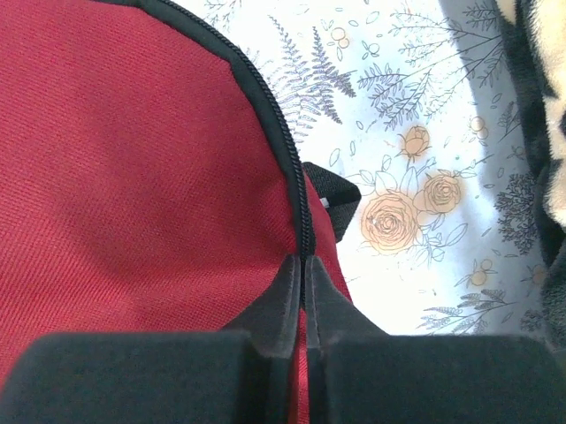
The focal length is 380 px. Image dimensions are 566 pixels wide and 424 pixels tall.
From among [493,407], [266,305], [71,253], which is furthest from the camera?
[71,253]

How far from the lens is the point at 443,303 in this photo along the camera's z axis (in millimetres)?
258

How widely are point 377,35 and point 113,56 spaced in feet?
0.528

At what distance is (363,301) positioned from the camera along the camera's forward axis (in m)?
0.255

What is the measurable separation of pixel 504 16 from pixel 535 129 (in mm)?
71

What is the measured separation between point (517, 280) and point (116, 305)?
0.847 ft

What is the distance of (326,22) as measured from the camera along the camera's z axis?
23.5 cm

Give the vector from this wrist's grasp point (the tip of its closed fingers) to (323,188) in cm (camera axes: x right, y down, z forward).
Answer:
(1.6, -3.5, 8.3)

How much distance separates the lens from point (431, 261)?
10.02 inches

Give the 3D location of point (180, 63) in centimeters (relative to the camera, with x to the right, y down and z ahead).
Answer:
(-4.0, -5.9, 15.3)

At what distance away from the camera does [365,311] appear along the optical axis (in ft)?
0.838

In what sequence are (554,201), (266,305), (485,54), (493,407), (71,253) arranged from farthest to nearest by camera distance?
(485,54), (554,201), (71,253), (266,305), (493,407)

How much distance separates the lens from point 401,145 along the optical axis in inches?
9.65

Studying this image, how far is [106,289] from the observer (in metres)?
0.147

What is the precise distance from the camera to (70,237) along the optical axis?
0.469 ft

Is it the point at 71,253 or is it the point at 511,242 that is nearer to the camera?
the point at 71,253

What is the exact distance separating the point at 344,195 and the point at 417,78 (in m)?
0.091

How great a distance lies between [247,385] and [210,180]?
0.123 metres

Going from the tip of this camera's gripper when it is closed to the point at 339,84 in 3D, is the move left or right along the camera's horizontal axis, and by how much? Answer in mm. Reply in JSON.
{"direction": "right", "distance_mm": 27}

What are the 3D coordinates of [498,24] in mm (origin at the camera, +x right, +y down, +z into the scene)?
(142, -124, 240)

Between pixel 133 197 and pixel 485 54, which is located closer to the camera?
pixel 133 197

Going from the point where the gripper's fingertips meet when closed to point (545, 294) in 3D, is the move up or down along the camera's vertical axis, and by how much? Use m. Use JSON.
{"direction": "down", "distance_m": 0.025}

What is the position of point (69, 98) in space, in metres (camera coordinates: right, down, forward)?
(-0.078, -0.042, 0.145)

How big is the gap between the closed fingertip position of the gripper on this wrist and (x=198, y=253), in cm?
4.3

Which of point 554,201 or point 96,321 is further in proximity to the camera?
point 554,201

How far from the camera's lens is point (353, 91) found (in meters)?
0.240

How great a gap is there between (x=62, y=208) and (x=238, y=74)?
3.26 inches
